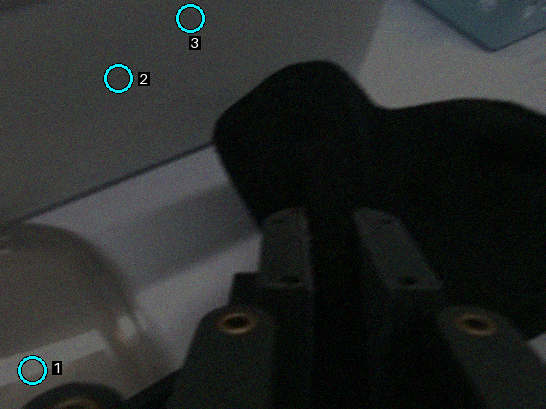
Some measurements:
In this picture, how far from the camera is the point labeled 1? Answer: roughly 13.3cm
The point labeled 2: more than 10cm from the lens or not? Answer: yep
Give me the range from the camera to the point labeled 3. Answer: roughly 13.6cm
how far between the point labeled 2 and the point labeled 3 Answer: roughly 2.7cm
